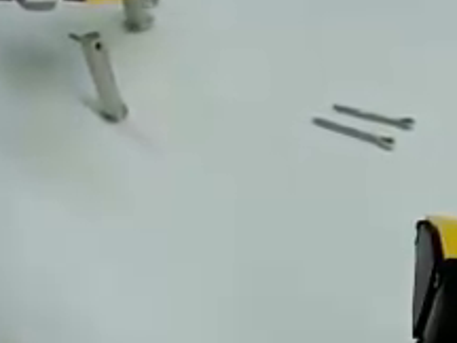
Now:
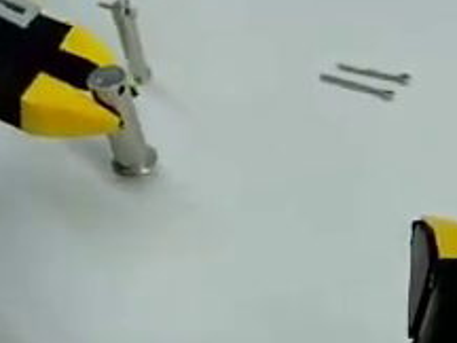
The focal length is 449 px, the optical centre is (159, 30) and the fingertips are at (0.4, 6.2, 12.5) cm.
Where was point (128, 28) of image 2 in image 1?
[98, 63]
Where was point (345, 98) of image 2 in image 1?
[340, 145]
